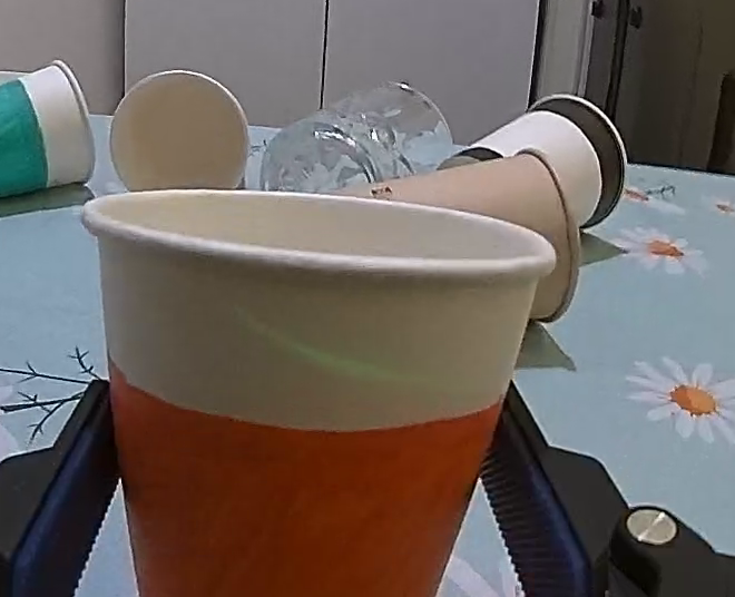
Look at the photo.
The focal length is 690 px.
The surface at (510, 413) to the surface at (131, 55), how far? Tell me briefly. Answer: Close to 66.7 inches.
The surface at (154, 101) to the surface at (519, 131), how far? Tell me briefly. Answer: Close to 7.5 inches.
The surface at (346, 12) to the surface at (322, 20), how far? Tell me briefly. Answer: Close to 2.4 inches.
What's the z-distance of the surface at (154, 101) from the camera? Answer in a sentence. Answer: That's 13.2 inches.
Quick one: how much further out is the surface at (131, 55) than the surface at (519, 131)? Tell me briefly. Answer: Something like 48.4 inches.
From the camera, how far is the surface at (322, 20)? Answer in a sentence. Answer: The camera is 59.8 inches from the surface at (322, 20).
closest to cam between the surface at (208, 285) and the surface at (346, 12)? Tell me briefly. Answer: Going with the surface at (208, 285).
